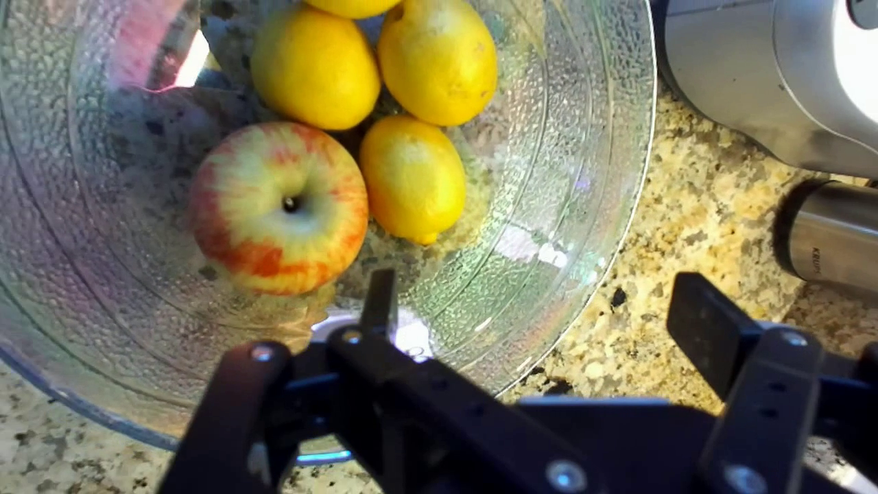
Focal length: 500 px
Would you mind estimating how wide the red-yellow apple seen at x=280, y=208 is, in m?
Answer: 0.078 m
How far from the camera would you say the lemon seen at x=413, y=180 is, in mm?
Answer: 252 mm
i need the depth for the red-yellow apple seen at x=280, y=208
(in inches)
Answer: 8.9 in
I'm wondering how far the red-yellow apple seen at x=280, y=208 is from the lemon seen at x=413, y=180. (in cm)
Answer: 6.6 cm
